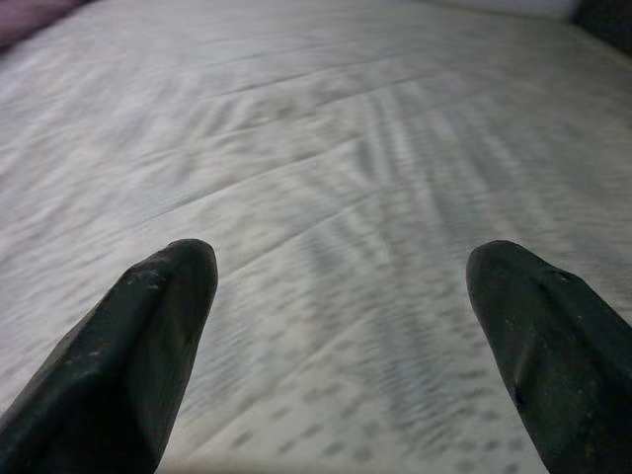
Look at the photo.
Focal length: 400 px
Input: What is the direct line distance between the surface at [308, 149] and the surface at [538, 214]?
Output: 10.9 in
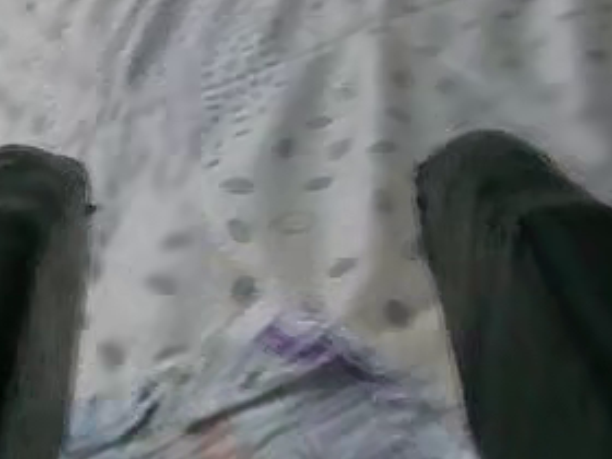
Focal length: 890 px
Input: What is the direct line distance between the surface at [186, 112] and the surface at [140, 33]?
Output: 1.9 in
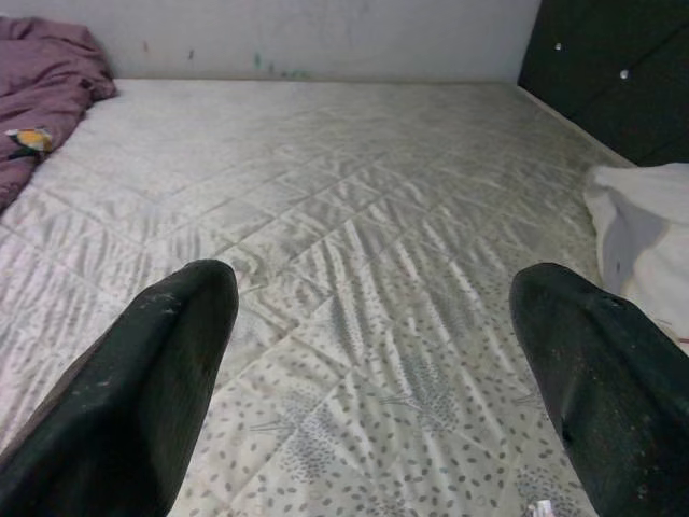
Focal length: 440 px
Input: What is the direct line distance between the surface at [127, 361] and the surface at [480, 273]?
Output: 26.1 in
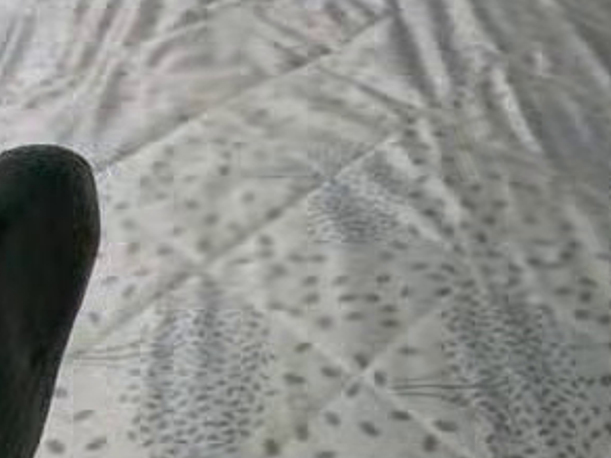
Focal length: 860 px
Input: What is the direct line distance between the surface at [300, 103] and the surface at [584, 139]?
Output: 7.1 in
